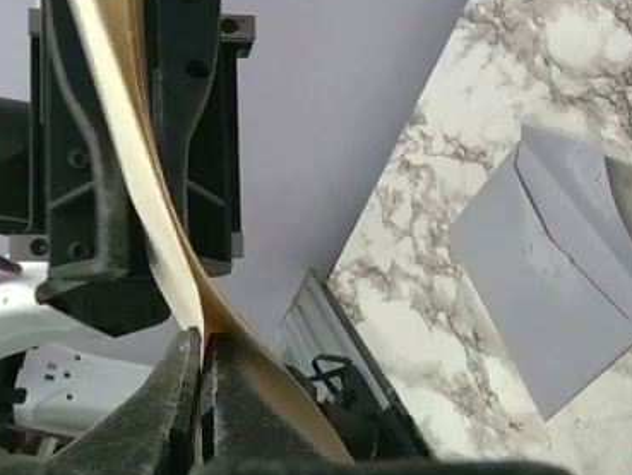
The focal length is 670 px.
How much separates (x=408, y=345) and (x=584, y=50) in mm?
302

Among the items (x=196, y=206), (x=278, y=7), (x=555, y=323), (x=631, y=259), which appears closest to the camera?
(x=196, y=206)

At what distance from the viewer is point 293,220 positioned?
2.854ft

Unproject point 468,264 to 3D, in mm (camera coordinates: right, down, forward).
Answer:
(136, 25, 625)

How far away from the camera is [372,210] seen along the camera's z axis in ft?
2.663

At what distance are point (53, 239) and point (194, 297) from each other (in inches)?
3.31

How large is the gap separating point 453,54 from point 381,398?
377 millimetres

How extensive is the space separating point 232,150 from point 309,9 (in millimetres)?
577

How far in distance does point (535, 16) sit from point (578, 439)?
385 mm

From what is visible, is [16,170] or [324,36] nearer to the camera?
[16,170]

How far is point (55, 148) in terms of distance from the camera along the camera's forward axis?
0.207 m

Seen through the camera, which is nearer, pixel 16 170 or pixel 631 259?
pixel 16 170

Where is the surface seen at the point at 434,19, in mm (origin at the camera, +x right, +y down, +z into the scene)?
(136, -253, 808)

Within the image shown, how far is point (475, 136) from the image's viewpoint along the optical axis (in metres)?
0.674

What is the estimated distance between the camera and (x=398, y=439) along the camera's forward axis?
0.622 meters

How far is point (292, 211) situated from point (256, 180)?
64mm

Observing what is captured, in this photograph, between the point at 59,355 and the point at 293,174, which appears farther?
the point at 293,174

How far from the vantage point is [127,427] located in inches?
3.46

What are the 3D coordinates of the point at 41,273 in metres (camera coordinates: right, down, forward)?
(-0.164, 0.021, 0.385)

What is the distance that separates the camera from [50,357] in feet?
1.736

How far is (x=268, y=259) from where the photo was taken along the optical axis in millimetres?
885

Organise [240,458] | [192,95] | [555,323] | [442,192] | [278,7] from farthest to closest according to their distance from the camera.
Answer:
[278,7] → [442,192] → [555,323] → [192,95] → [240,458]

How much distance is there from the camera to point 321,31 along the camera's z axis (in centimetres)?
78.0
